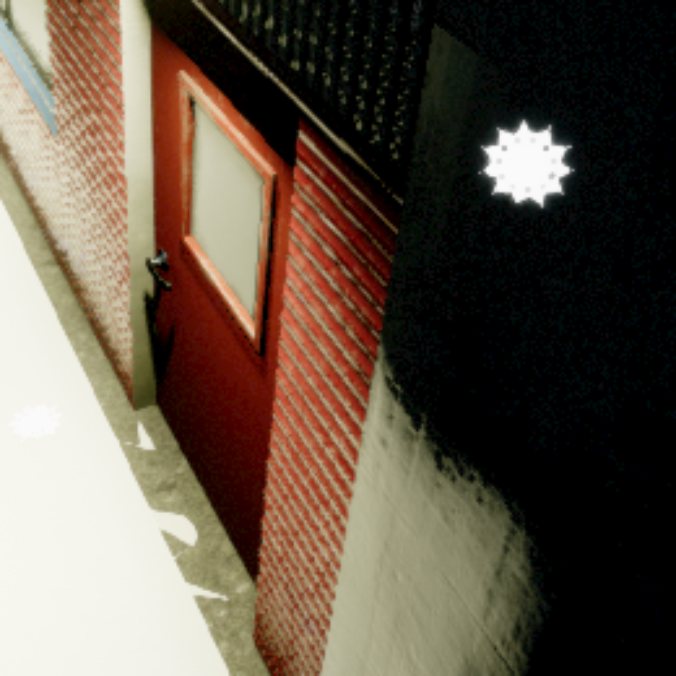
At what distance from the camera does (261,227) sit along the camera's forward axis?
9.62 feet

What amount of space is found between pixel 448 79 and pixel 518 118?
0.18m

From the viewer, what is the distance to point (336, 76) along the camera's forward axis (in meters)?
2.03

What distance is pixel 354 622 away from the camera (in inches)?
86.6

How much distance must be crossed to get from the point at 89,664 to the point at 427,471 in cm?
245

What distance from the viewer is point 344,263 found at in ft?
7.34

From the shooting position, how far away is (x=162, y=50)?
343 centimetres

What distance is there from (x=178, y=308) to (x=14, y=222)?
2470 millimetres

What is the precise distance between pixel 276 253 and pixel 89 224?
83.7 inches

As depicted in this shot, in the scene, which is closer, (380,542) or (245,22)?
(380,542)

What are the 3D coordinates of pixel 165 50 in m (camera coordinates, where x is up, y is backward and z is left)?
(1.16, -3.40, 0.66)

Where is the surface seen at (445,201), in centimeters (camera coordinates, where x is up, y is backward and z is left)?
(23, -138, -19)

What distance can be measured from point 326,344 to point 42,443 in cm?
242

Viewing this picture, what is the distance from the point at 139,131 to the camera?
3.77 m

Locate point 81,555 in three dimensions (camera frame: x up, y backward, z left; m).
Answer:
(-0.89, -3.98, 1.03)

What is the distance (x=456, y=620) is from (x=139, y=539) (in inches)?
102

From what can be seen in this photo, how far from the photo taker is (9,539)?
159 inches

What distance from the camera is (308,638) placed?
3224 millimetres

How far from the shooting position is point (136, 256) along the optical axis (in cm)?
419
